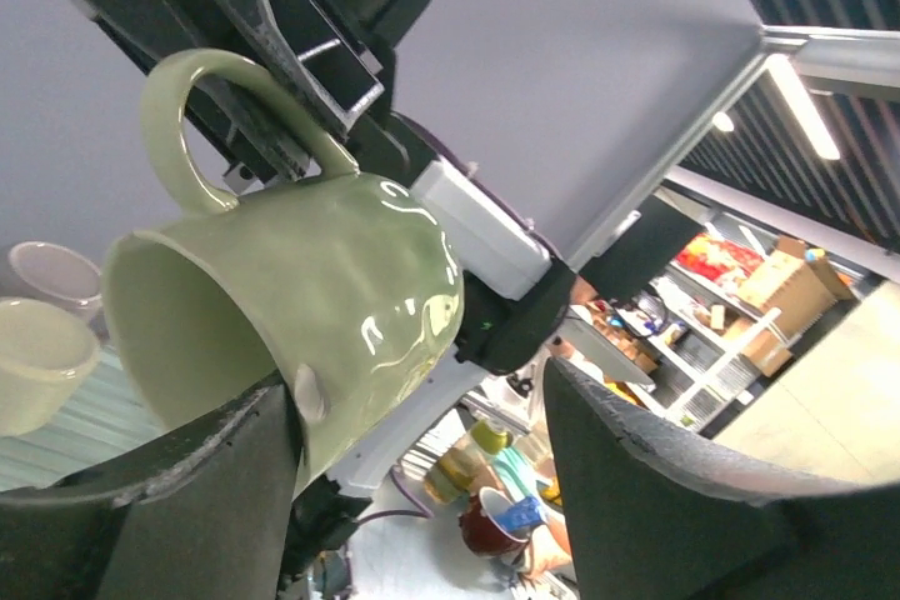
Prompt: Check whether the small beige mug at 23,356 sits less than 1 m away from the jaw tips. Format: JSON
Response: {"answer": true}

